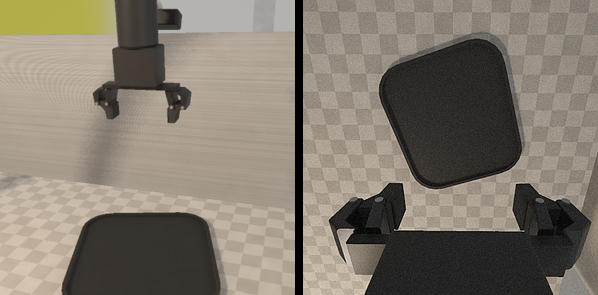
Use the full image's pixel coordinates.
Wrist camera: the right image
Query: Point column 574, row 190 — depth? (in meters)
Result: The depth is 0.396 m.
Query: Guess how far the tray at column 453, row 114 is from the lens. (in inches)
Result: It's 13.8 in away.
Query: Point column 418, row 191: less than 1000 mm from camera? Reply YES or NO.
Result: YES
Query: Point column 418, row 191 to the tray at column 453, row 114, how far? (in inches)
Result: Best guess: 7.4 in.
